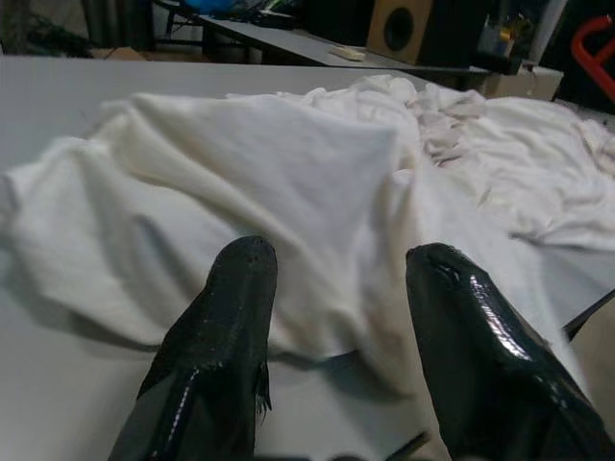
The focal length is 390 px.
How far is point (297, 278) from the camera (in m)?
0.145
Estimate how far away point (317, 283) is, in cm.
14.6
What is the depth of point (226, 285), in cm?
7.3
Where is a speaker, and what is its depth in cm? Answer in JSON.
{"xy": [421, 33], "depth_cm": 101.5}
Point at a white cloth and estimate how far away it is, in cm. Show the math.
Position in the image: (120, 220)
Opposite edges: (273, 96), (292, 351)
Size in pixels = sqrt((292 - 273)^2 + (351 - 96)^2) = 256 px
True size: about 10.0 cm
Depth = focal length * true size / size in pixels = 390 * 10.0 / 256 = 15.2 cm
